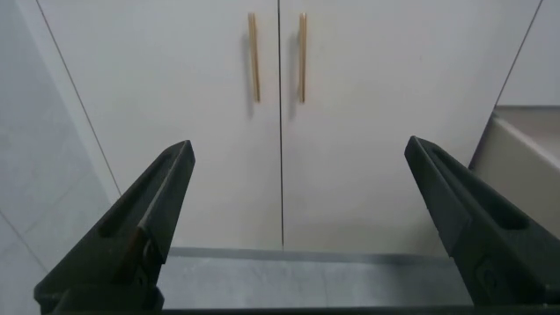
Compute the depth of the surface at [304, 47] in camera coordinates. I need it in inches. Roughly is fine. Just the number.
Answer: 18
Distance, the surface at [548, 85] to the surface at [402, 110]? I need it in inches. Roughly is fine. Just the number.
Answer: 10
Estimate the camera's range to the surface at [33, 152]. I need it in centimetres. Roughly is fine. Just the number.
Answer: 49
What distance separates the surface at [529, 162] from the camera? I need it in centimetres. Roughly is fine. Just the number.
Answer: 47
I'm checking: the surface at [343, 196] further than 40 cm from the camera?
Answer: Yep
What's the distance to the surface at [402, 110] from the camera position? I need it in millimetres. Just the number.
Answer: 541
